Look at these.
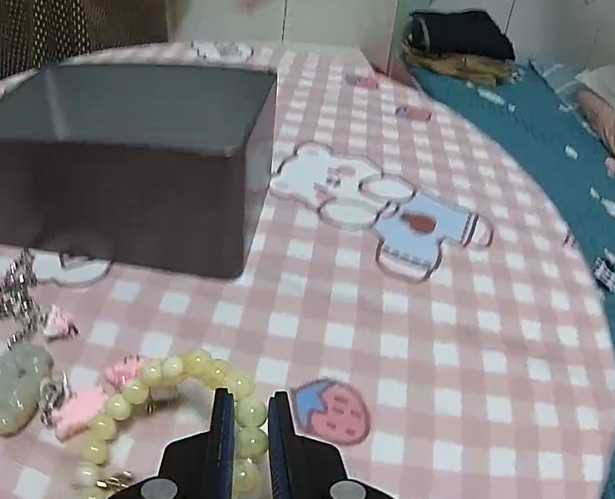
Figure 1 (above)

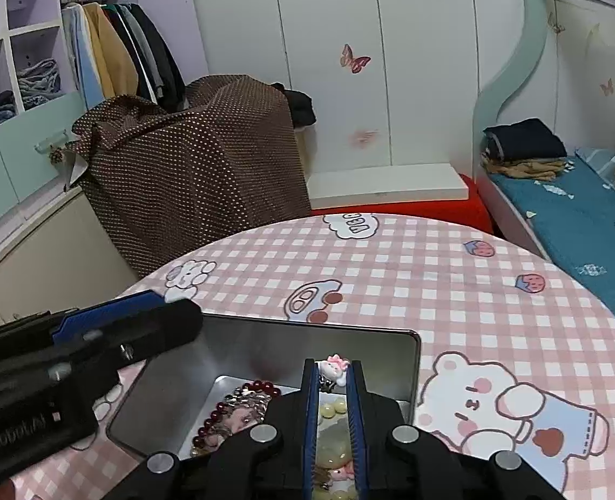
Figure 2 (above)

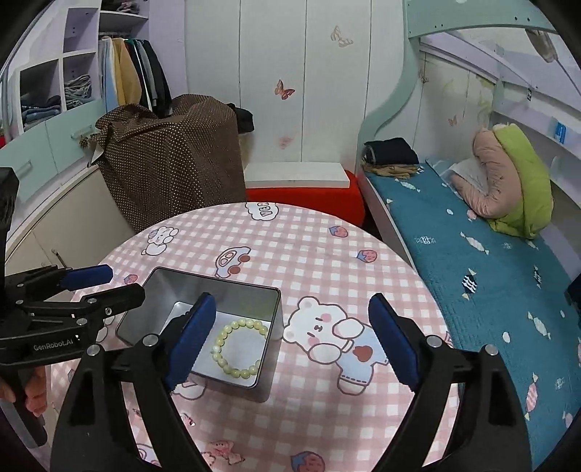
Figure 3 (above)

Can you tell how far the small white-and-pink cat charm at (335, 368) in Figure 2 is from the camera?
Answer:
12.7 cm
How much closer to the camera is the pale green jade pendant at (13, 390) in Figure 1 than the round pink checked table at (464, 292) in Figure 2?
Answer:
11.1 cm
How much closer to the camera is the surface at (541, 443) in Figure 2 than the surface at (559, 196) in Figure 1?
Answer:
73.6 cm
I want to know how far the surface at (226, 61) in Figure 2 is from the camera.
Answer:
125.8 cm
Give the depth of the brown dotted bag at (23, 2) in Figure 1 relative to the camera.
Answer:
61.5 cm
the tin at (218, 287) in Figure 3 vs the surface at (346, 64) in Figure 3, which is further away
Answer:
The surface at (346, 64) in Figure 3
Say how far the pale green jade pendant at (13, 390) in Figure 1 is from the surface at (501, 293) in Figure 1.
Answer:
23.0 cm
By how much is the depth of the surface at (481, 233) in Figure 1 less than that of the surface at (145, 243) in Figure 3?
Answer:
8.9 cm
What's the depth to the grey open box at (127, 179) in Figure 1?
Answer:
17.2 cm
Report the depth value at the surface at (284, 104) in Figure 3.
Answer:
121.1 cm
